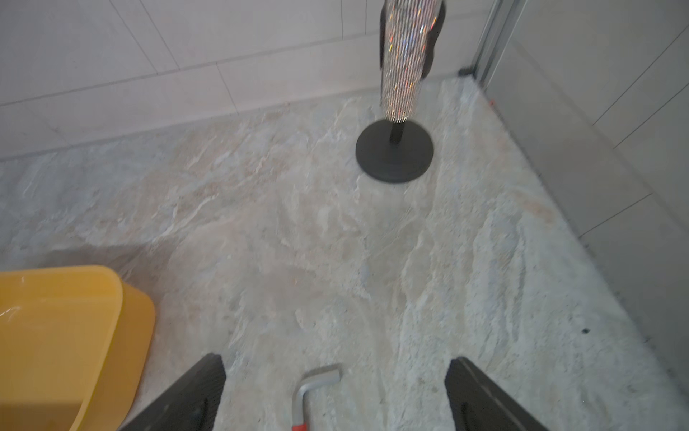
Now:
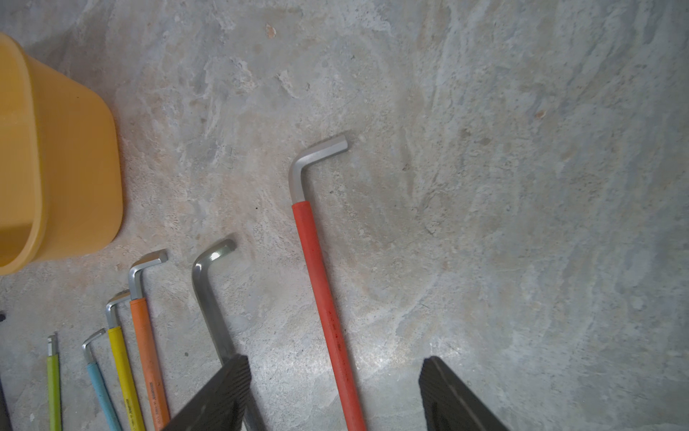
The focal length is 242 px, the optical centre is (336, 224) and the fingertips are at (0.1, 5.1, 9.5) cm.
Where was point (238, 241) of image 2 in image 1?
out of view
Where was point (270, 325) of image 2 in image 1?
out of view
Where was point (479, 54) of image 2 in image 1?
[425, 327]
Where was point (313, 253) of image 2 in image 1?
out of view
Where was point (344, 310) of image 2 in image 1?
out of view
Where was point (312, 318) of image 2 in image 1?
out of view
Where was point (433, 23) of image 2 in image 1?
[396, 301]
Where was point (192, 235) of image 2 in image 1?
out of view
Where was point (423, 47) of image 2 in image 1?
[391, 314]
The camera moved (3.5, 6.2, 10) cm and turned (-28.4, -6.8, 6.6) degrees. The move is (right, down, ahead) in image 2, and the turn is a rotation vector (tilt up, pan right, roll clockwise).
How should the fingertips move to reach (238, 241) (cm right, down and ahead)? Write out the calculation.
Same point in image 1: out of view, so can't triangulate
Depth by eye: about 20.3 cm
Right of the camera = (x - centre x) * depth / focal length = (238 - 336) * 20.3 / 242 = -8.2 cm
Down from the camera = (y - centre y) * depth / focal length = (241 - 224) * 20.3 / 242 = 1.4 cm
Offset = (right, down, depth) - fingertips = (-8.2, 1.4, 20.3) - (0.1, 5.1, 9.5) = (-8.3, -3.7, 10.8) cm
Between the fingers? no
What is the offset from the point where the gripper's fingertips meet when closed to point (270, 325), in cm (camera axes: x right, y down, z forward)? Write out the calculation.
Same point in image 1: out of view, so can't triangulate
Depth by eye: about 19.8 cm
Right of the camera: about -5.4 cm
Down from the camera: about 7.7 cm
Offset = (right, down, depth) - fingertips = (-5.4, 7.7, 19.8) - (0.1, 5.1, 9.5) = (-5.5, 2.6, 10.3) cm
Between the fingers? no
